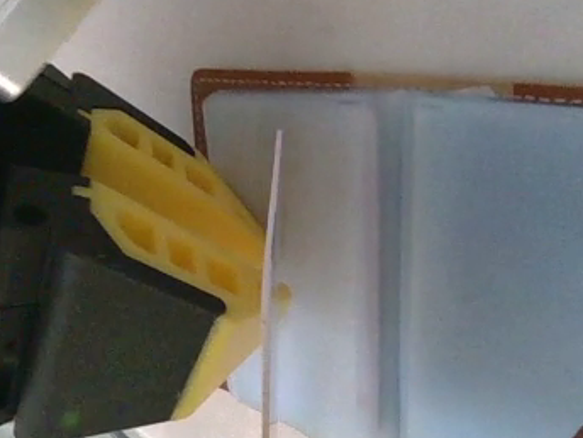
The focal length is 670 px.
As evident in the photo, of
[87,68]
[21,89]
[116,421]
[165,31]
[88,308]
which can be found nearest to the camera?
[21,89]

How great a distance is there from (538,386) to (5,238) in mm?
110

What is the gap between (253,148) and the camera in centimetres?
18.0

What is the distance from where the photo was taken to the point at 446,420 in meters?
0.159

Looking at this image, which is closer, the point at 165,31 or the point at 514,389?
the point at 514,389

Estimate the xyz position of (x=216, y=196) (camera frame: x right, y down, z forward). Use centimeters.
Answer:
(-2.0, -0.6, 17.8)

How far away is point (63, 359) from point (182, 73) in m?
0.106

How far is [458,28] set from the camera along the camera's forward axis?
0.142 metres

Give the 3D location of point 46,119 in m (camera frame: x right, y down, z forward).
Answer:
(-0.055, -0.022, 0.148)

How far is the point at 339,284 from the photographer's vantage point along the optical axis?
0.563 ft

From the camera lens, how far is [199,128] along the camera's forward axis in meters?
0.203

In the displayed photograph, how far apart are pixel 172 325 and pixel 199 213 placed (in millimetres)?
43

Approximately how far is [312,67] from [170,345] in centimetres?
7.9

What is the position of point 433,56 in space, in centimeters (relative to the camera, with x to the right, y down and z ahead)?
(3.0, -3.5, 14.7)

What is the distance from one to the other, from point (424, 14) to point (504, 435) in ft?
0.307

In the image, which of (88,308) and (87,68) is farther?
(87,68)

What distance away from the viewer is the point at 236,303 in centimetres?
14.6

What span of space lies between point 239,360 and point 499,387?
59 mm

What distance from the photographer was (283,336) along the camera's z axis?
0.189 meters

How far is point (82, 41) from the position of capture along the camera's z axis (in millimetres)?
242

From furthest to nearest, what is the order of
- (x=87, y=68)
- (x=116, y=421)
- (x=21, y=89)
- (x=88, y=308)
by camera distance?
1. (x=87, y=68)
2. (x=116, y=421)
3. (x=88, y=308)
4. (x=21, y=89)

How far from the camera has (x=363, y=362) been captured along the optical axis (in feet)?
0.581

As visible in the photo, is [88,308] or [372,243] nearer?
[88,308]
